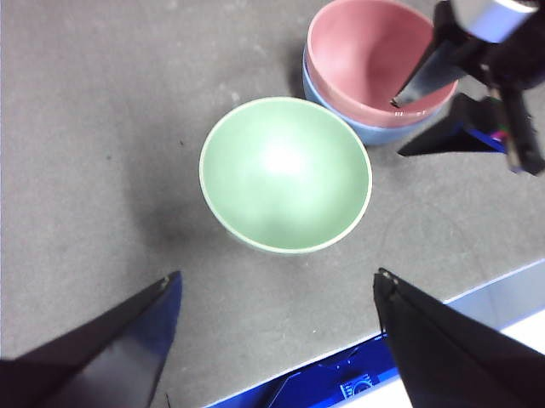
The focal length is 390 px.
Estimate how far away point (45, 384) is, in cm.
6.6
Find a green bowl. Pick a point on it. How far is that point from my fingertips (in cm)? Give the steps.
Where the fingertips would meet: at (278, 282), depth: about 13.3 cm
Green bowl: at (286, 173), depth: about 39.7 cm
Forward = object depth - fingertip depth = 39.7 - 13.3 = 26.4 cm
Right of the fingertips: about 0.8 cm
Down from the fingertips: about -5.8 cm
Distance = sqrt(forward^2 + right^2 + down^2) = sqrt(26.4^2 + 0.8^2 + (-5.8)^2) = 27.0 cm
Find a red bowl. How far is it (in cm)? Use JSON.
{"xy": [363, 52], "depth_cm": 43.6}
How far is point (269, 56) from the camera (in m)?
0.47
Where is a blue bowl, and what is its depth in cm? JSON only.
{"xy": [366, 130], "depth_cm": 36.2}
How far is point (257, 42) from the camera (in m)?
0.47
